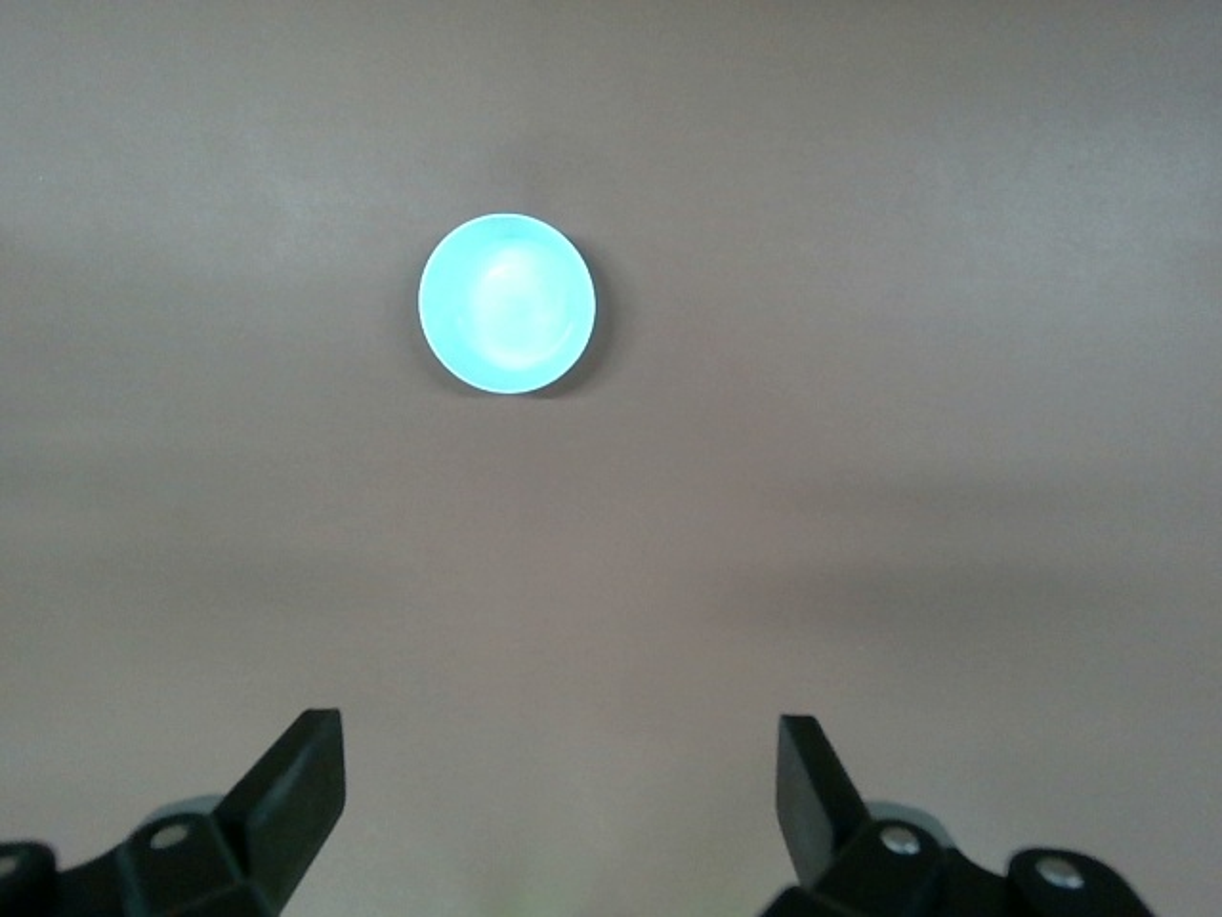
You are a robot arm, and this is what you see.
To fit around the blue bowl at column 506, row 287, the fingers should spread 4.8 inches.
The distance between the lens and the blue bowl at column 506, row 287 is 20.9 inches.
